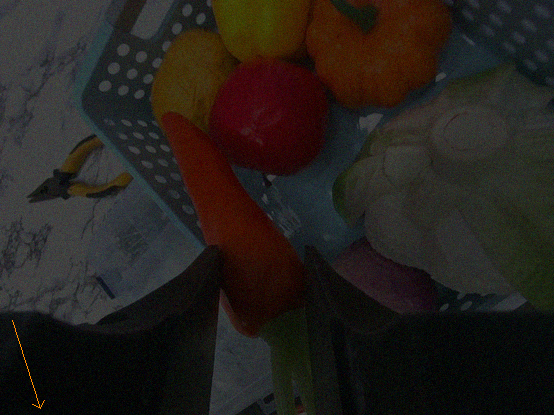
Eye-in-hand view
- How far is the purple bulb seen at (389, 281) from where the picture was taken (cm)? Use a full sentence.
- The purple bulb seen at (389, 281) sits 19.5 centimetres from the camera.
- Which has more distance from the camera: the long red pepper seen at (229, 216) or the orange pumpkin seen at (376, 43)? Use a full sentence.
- Of the orange pumpkin seen at (376, 43) and the long red pepper seen at (229, 216), the more remote from the camera is the orange pumpkin.
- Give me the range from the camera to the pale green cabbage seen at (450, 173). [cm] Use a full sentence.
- In this image, the depth of the pale green cabbage seen at (450, 173) is roughly 15.0 centimetres.
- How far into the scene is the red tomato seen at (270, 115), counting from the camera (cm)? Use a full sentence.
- From the viewpoint of this photo, the red tomato seen at (270, 115) is 19.5 centimetres away.
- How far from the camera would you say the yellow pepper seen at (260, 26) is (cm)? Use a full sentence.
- The yellow pepper seen at (260, 26) lies at roughly 19.6 centimetres from the camera.
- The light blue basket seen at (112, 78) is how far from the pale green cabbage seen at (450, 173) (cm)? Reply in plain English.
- Straight-line distance, the pale green cabbage seen at (450, 173) to the light blue basket seen at (112, 78): 23.0 centimetres.
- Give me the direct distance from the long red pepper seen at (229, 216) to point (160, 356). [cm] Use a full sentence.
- The segment joining the long red pepper seen at (229, 216) and point (160, 356) has a length of 8.8 centimetres.
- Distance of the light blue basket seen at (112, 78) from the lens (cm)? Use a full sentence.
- From the viewpoint of this photo, the light blue basket seen at (112, 78) is 24.1 centimetres away.
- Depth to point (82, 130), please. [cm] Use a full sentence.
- Measured from the camera, point (82, 130) is 35.1 centimetres away.
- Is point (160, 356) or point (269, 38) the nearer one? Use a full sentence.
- Point (160, 356) and point (269, 38) differ in depth, and the closer of them is point (160, 356).
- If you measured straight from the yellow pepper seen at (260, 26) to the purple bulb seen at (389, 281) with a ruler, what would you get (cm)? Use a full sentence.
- From the yellow pepper seen at (260, 26) to the purple bulb seen at (389, 281) it is 16.6 centimetres.
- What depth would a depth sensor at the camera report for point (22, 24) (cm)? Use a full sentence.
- The estimated depth of point (22, 24) from the camera is 36.1 centimetres.
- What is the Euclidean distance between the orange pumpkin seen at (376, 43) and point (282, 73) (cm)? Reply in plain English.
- Straight-line distance, the orange pumpkin seen at (376, 43) to point (282, 73): 5.4 centimetres.
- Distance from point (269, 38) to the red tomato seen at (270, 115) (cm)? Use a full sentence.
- The actual distance between the red tomato seen at (270, 115) and point (269, 38) is close to 4.6 centimetres.
